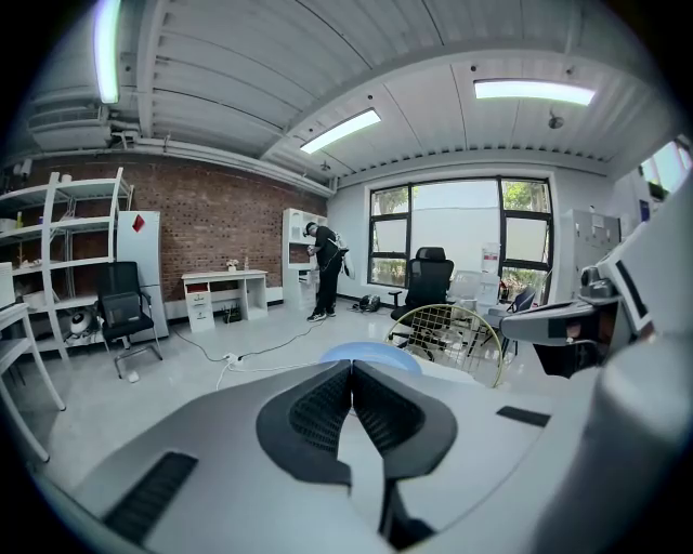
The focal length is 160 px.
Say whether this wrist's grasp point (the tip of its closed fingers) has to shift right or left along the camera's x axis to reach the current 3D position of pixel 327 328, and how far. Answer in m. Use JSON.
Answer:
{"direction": "left", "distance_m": 0.298}

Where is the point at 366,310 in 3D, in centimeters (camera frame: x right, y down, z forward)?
(30.9, 51.4, 287.3)

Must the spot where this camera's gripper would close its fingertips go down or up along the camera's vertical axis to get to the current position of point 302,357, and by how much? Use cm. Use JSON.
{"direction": "down", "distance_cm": 67.3}

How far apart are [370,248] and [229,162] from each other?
10.030 ft

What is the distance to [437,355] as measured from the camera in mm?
1489

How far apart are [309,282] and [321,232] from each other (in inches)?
33.98

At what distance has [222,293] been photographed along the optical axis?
2171 mm

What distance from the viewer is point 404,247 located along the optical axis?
310.0 cm

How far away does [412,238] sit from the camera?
2972mm

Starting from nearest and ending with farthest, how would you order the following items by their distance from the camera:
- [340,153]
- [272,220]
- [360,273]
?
[340,153] < [272,220] < [360,273]

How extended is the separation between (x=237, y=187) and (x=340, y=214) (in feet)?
7.162

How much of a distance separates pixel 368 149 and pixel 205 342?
358.1cm

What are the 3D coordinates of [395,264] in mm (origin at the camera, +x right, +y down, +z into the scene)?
(952, -341, 3262)

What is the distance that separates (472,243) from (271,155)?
3.830 metres

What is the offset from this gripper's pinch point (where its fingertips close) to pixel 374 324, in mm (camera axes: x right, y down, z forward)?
(356, 573, 2217)

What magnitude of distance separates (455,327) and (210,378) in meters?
2.753

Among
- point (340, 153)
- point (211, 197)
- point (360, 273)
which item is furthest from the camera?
point (360, 273)

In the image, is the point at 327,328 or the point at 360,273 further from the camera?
the point at 360,273

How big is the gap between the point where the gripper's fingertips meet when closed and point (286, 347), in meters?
1.742

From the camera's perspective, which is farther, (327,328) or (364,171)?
(364,171)

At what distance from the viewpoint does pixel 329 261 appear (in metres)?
2.326

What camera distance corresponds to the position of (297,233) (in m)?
2.970

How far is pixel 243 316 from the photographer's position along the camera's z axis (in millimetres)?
2256

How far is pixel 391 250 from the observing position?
327.9cm

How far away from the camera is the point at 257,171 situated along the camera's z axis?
2.303 m

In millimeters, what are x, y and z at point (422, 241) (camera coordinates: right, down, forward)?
(1373, -736, 2859)

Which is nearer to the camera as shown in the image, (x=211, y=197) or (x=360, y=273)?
(x=211, y=197)
